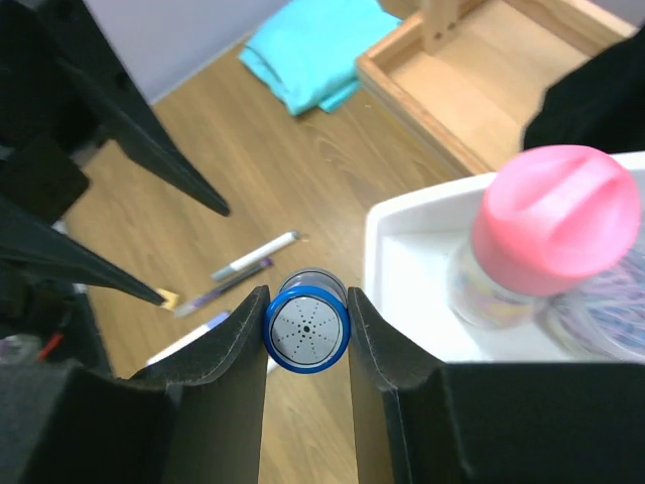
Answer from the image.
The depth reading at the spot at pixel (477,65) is fifty-one centimetres.
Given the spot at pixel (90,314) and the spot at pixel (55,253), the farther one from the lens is the spot at pixel (90,314).
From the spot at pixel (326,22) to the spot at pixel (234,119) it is nineteen centimetres.
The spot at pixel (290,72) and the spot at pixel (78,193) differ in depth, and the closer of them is the spot at pixel (78,193).
